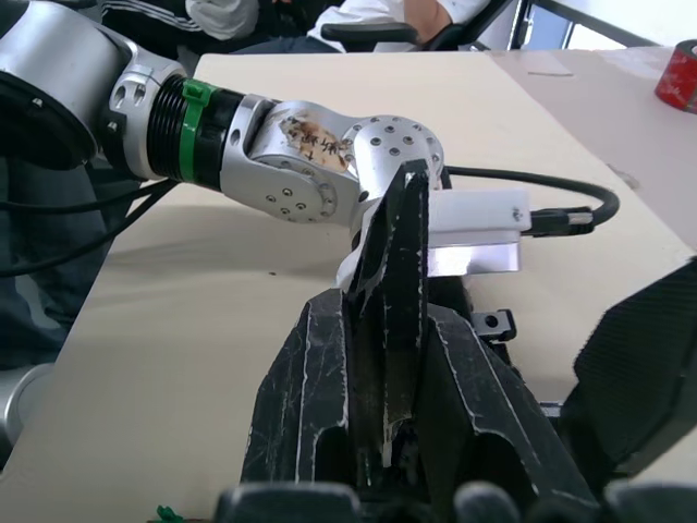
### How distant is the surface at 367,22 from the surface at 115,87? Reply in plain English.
About 38.1 inches apart.

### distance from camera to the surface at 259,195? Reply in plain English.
Its depth is about 9.2 inches.

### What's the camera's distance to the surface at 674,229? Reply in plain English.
I'd estimate 12.0 inches.

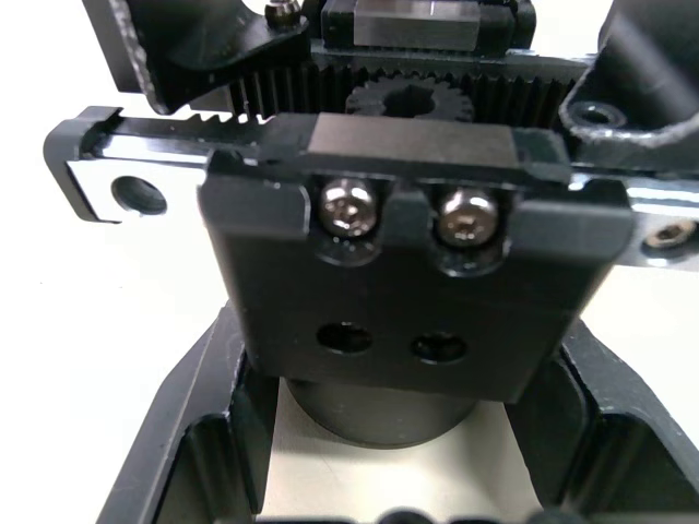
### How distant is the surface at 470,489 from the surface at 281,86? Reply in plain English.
About 3.0 inches apart.

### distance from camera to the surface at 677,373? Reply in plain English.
Its depth is about 3.6 inches.

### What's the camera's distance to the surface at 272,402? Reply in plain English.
I'd estimate 2.9 inches.

